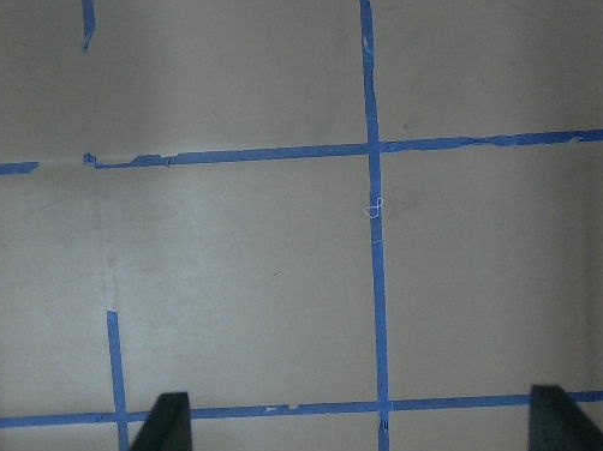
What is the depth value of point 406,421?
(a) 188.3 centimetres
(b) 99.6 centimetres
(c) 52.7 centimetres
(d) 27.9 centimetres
(c) 52.7 centimetres
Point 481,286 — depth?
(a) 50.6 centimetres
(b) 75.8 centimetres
(a) 50.6 centimetres
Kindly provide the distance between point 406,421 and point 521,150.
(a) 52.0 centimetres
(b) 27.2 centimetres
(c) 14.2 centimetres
(b) 27.2 centimetres
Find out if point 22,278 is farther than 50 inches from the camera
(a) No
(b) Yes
(a) No
